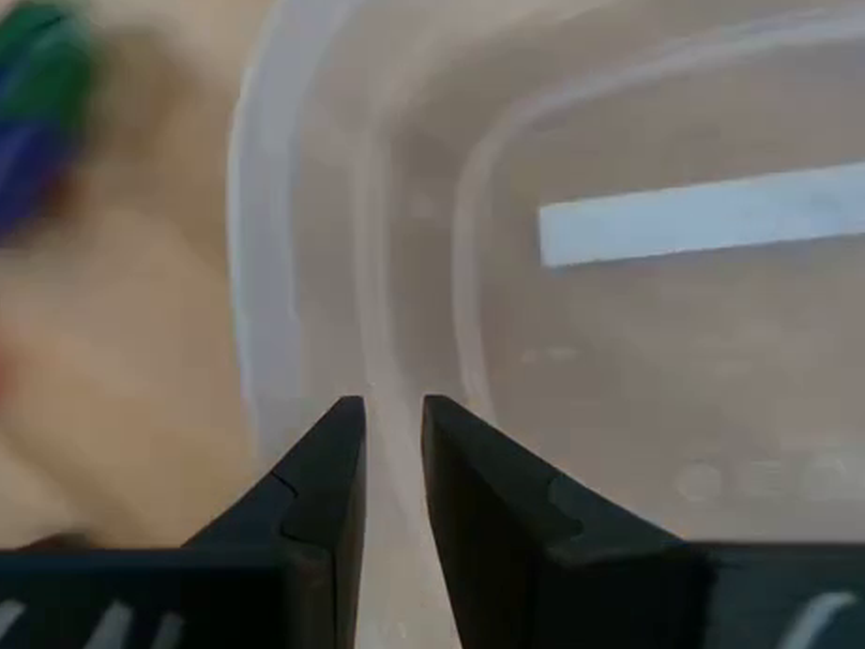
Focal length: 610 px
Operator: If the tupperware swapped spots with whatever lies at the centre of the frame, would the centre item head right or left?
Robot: right
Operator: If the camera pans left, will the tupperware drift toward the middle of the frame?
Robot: no
